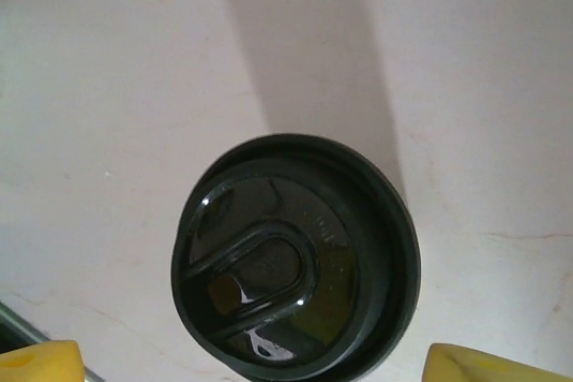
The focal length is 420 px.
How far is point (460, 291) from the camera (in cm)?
21.6
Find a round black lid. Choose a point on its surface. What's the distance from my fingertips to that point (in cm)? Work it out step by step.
Where the fingertips would meet: pixel (253, 363), depth ≈ 9.4 cm
Round black lid: pixel (296, 265), depth ≈ 12.9 cm
Forward = object depth − fingertip depth = 12.9 − 9.4 = 3.5 cm
Right of the fingertips ≈ 1.3 cm
Down from the fingertips ≈ -1.7 cm
Distance = √(forward² + right² + down²) = √(3.5² + 1.3² + (-1.7)²) = 4.1 cm
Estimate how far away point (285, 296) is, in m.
0.131
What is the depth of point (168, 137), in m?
0.302
